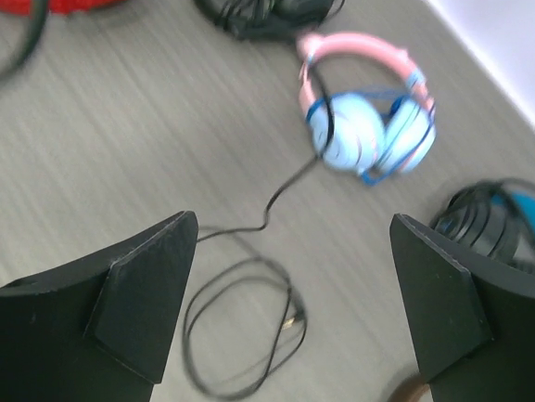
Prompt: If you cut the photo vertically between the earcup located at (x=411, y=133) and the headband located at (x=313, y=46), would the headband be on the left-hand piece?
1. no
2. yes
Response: 2

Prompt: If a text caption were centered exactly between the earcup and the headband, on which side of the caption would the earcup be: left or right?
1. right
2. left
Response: 1

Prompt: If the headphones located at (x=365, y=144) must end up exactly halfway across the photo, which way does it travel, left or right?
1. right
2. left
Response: 2

